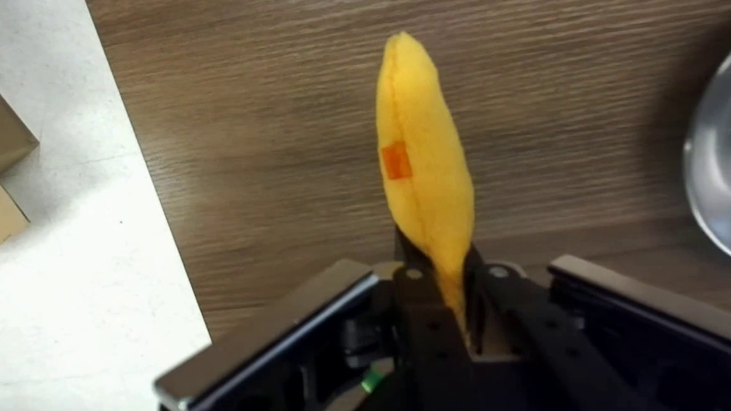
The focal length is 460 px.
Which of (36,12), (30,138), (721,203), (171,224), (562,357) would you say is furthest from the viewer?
(30,138)

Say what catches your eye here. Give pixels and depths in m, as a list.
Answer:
- carrot (425,156): 0.147 m

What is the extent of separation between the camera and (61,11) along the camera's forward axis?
36.35 inches

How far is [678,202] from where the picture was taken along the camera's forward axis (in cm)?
23.2

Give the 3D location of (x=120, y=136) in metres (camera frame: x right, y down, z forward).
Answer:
(-0.547, -0.153, 1.020)

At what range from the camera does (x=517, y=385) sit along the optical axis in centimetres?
8.8

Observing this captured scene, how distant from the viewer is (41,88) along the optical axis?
997 mm

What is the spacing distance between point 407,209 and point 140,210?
3.586 ft

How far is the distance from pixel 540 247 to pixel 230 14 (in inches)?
7.82

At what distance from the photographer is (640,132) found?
222mm

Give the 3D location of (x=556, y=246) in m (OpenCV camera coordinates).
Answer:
(0.102, 0.022, 0.249)

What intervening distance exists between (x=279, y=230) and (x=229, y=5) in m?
0.12

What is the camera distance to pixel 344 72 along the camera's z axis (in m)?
0.23

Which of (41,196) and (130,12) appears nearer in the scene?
(130,12)

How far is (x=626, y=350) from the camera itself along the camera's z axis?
0.11m

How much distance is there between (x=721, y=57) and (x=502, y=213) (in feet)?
0.38

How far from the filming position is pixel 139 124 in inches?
9.86

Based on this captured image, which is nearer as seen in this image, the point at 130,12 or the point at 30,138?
the point at 130,12
